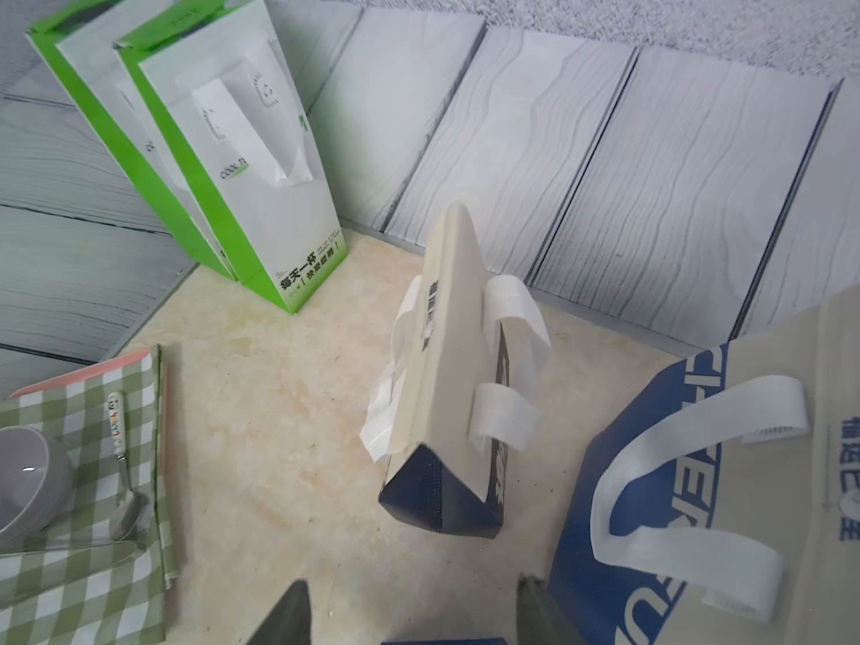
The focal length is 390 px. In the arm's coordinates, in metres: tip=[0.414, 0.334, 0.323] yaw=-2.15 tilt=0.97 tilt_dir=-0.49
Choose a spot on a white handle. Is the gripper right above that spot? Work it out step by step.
White handle: at (758, 410)
Spot straight below the gripper: (457, 593)
Gap right in the image ≈ 0.165 m
Gap up in the image ≈ 0.078 m
Image right, in the arm's axes = (cos(yaw), sin(yaw)) = (cos(-2.15), sin(-2.15)) = (-0.547, -0.837)
Image up, in the arm's axes = (-sin(yaw), cos(yaw)) = (0.837, -0.547)
Move = gap right × image right + gap up × image up = 0.165 × (-0.547, -0.837) + 0.078 × (0.837, -0.547) = (-0.025, -0.181) m
Target = tip + move = (0.414, 0.334) + (-0.025, -0.181) = (0.389, 0.153) m
Length of the move = √((-0.025)² + (-0.181)²) = 0.183 m
Lined up (within 0.02 m)? 0.183 ≥ 0.02, so no
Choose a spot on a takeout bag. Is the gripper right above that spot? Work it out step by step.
Takeout bag: at (452, 408)
Spot straight below the gripper: (457, 593)
Gap right in the image ≈ 0.009 m
Gap up in the image ≈ 0.065 m
Image right, in the arm's axes = (cos(yaw), sin(yaw)) = (cos(-2.15), sin(-2.15)) = (-0.547, -0.837)
Image up, in the arm's axes = (-sin(yaw), cos(yaw)) = (0.837, -0.547)
Move = gap right × image right + gap up × image up = 0.009 × (-0.547, -0.837) + 0.065 × (0.837, -0.547) = (0.049, -0.043) m
Target = tip + move = (0.414, 0.334) + (0.049, -0.043) = (0.463, 0.291) m
Length of the move = √(0.049² + (-0.043)²) = 0.065 m
Lined up (within 0.02 m)? 0.065 ≥ 0.02, so no
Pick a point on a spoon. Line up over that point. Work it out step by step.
Spoon: at (123, 520)
Spot straight below the gripper: (457, 593)
Gap right in the image ≈ -0.338 m
Gap up in the image ≈ 0.058 m
Image right, in the arm's axes = (cos(yaw), sin(yaw)) = (cos(-2.15), sin(-2.15)) = (-0.547, -0.837)
Image up, in the arm's axes = (-sin(yaw), cos(yaw)) = (0.837, -0.547)
Move = gap right × image right + gap up × image up = -0.338 × (-0.547, -0.837) + 0.058 × (0.837, -0.547) = (0.233, 0.251) m
Target = tip + move = (0.414, 0.334) + (0.233, 0.251) = (0.647, 0.585) m
Length of the move = √(0.233² + 0.251²) = 0.342 m
Lined up before the move (within 0.02 m)? 0.342 ≥ 0.02, so no
